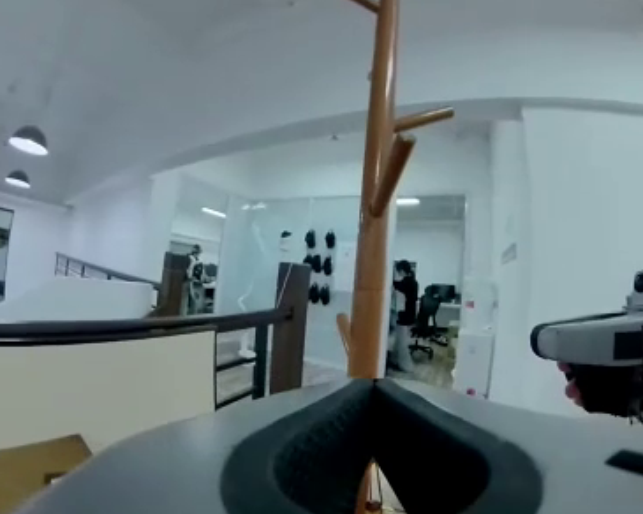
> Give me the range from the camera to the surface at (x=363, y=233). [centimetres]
~27.1 centimetres.
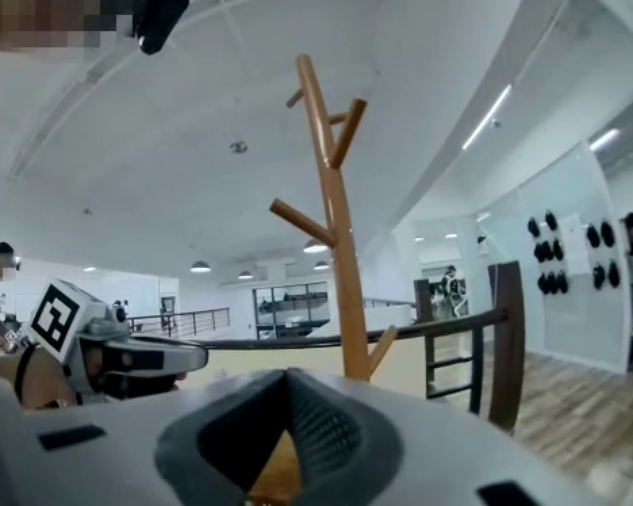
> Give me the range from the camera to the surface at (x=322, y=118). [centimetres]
~30.2 centimetres.
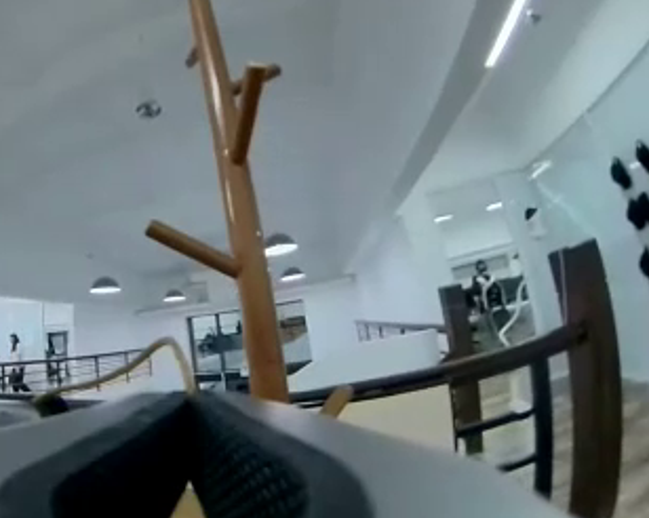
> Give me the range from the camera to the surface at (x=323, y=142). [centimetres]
~441.2 centimetres.
